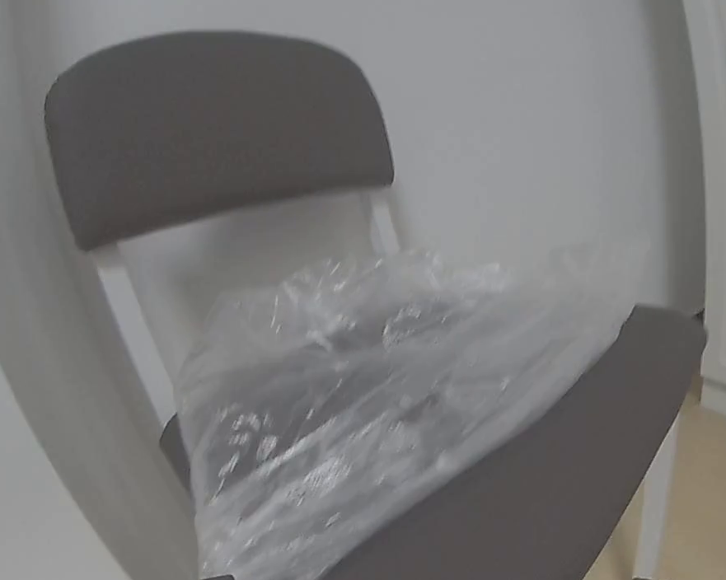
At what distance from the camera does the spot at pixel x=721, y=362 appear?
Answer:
Around 71.5 cm.
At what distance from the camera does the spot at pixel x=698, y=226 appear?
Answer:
Around 101.9 cm.
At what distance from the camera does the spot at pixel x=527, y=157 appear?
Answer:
Around 77.3 cm.
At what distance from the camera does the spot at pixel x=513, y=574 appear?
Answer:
Around 13.1 cm.
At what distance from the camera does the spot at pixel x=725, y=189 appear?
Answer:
Around 64.4 cm.
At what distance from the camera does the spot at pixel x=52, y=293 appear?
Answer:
Around 43.9 cm.
